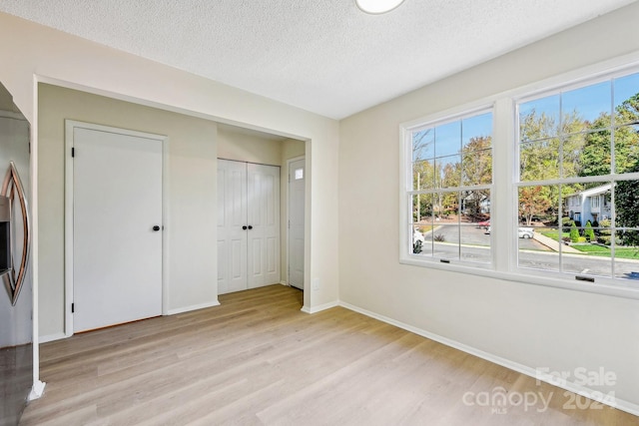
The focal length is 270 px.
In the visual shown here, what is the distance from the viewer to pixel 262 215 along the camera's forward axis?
4.52m

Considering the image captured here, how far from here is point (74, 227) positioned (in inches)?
105

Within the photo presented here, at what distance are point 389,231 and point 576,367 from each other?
5.73ft

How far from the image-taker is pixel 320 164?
11.5 ft

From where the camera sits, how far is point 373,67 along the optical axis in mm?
2344

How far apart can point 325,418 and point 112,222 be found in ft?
9.20

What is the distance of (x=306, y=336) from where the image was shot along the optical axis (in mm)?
2680

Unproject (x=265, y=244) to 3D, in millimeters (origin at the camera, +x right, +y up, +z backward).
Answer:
(-916, -538, -4555)

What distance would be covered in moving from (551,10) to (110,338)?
14.3ft

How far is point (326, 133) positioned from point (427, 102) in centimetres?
130

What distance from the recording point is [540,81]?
199cm

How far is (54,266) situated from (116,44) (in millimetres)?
2113

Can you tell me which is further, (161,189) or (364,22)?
(161,189)

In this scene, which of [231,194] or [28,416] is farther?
[231,194]

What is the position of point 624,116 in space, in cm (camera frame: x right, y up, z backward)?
(196, 62, -174)

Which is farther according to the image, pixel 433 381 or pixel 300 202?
pixel 300 202

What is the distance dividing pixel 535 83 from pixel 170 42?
8.97 ft

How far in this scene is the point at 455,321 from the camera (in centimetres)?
246

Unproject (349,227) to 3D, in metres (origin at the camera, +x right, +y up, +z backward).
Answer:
(0.40, -0.19, -3.51)

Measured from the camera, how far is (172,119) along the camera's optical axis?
10.7ft

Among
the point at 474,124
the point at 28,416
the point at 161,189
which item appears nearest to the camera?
the point at 28,416

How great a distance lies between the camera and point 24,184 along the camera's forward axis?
1.54 m

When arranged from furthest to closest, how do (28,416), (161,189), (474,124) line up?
(161,189), (474,124), (28,416)
